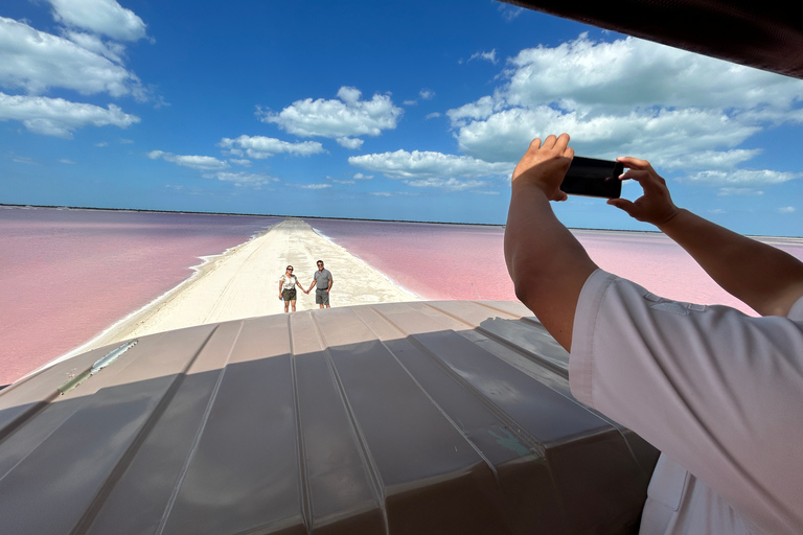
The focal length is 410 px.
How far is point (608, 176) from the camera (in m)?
0.877
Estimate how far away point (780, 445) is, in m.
0.412
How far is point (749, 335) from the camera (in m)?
0.429
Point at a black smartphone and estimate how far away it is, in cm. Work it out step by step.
Location: (593, 178)
Edge pixels: (565, 178), (621, 181)
Size in the image = √((621 - 565)² + (181 - 178)²) = 56 px
True size ≈ 12.0 cm
Distance = focal length × true size / size in the image = 410 × 12.0 / 56 = 87.9 cm
